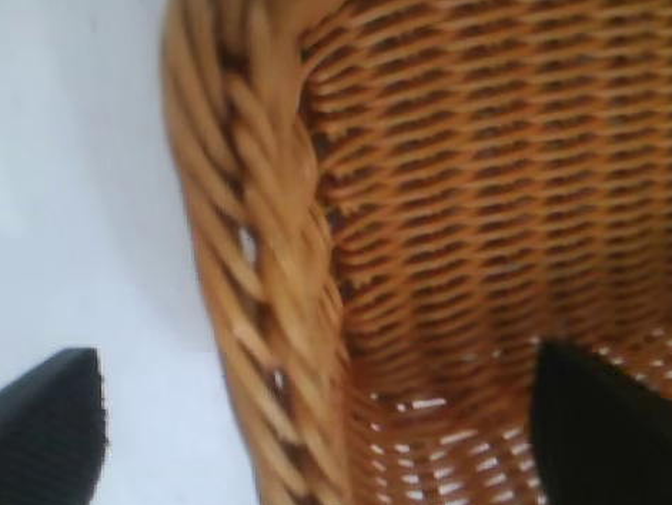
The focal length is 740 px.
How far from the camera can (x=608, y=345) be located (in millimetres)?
237

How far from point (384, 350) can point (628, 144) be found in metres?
0.09

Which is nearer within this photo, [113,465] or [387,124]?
[387,124]

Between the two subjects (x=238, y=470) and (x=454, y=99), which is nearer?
(x=454, y=99)

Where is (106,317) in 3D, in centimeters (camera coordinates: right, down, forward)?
(-6.1, 1.7, 19.5)

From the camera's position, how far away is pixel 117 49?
0.17 m

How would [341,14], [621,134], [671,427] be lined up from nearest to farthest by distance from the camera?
[671,427] < [341,14] < [621,134]

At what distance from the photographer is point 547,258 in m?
0.22

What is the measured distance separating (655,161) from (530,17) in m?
0.06

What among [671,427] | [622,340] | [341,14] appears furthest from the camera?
[622,340]

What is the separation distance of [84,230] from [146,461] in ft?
0.24

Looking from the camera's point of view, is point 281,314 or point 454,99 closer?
point 281,314

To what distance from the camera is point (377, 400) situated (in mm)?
217

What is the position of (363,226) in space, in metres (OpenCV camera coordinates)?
(0.007, -0.007, 0.192)

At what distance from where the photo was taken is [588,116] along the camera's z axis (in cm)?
20.4

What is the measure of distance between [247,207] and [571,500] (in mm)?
65

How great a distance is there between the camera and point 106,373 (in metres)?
0.20

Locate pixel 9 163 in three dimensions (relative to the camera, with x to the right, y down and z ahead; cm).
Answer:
(-7.7, -2.1, 17.4)

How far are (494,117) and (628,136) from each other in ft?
0.15

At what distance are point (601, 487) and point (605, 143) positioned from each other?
0.13 metres

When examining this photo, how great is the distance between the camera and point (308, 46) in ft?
0.56

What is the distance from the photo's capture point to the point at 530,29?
187 millimetres

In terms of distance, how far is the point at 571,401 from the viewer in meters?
0.11
